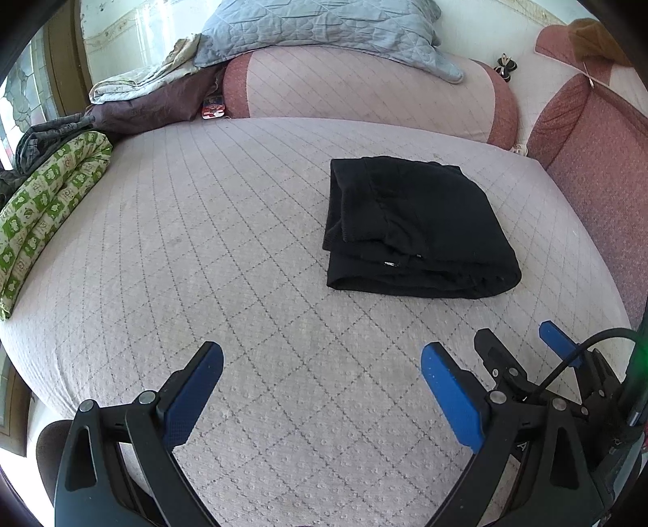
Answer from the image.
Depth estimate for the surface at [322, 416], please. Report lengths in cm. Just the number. 15.6
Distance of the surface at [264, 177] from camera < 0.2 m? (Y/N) N.
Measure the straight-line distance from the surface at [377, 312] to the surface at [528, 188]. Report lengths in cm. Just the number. 43.4
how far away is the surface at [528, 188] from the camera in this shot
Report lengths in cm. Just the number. 34.7
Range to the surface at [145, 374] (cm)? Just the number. 16.2
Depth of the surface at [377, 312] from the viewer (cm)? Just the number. 21.0
